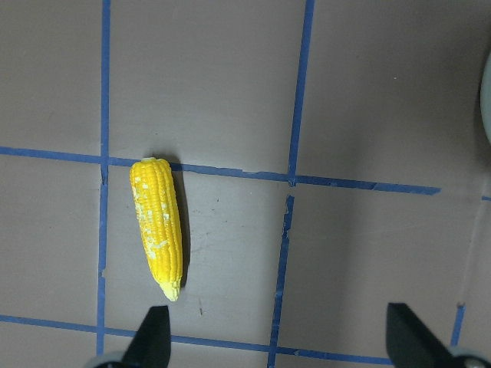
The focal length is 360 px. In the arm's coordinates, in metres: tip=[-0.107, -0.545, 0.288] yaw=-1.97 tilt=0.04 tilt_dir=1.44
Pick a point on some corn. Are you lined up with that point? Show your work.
Corn: at (150, 178)
Going straight down, the gripper lands at: (267, 202)
Error right in the picture: about -0.131 m
Error up in the picture: about 0.038 m
Picture right, in the arm's axes = (cos(yaw), sin(yaw)) = (cos(-1.97), sin(-1.97)) = (-0.389, -0.921)
Picture up, in the arm's axes = (-sin(yaw), cos(yaw)) = (0.921, -0.389)
Move = error right * picture right + error up * picture up = -0.131 * (-0.389, -0.921) + 0.038 * (0.921, -0.389) = (0.086, 0.106) m
Goal = tip + move = (-0.107, -0.545) + (0.086, 0.106) = (-0.021, -0.439) m
Distance to move = sqrt(0.086^2 + 0.106^2) = 0.136 m
Lined up (within 0.02 m)? 0.136 >= 0.02, so no
